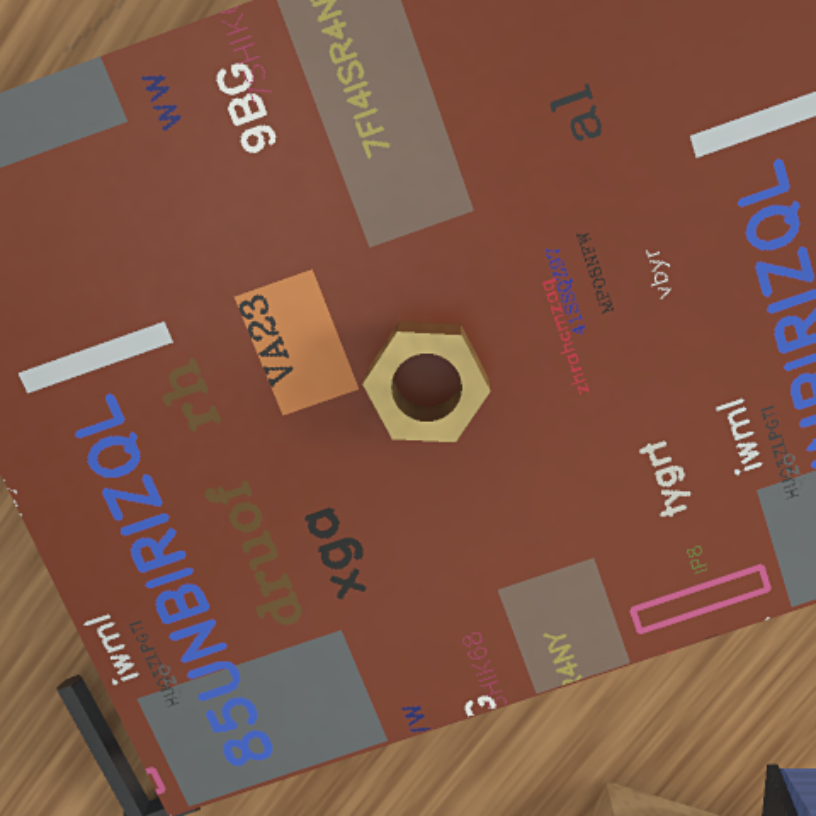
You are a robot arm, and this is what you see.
The depth of the hex key is 24.9 centimetres.
From the current fingertip position, the book is reached by moving 3.6 centimetres right, 2.1 centimetres up and 11.7 centimetres forward.
The forward distance from the fingertips along the gripper's axis to the nut is 10.7 centimetres.
The hex key is positioned to the gripper's left.
Relative to where the gripper currently aims, the point at <648, 305> lies 3.9 centimetres right and 1.7 centimetres up.
Distance from the fingertips to the point at <322, 238>: 12.0 centimetres.
